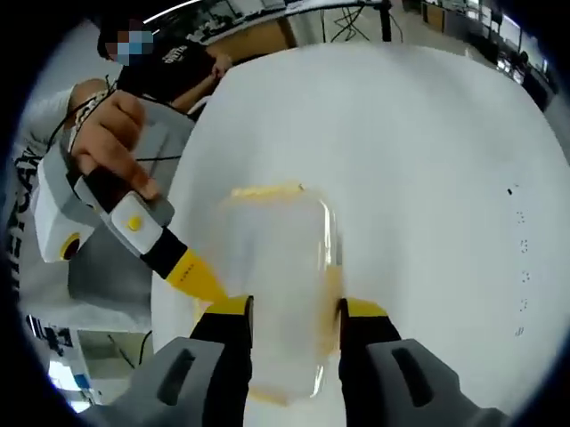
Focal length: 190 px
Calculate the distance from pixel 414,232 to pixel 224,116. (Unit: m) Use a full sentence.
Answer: The distance from pixel 414,232 to pixel 224,116 is 0.385 metres.
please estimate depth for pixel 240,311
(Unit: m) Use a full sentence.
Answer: Pixel 240,311 sits 0.084 metres from the camera.
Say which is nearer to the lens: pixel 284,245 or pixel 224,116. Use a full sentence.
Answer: Between pixel 284,245 and pixel 224,116, the one more in the foreground is pixel 284,245.
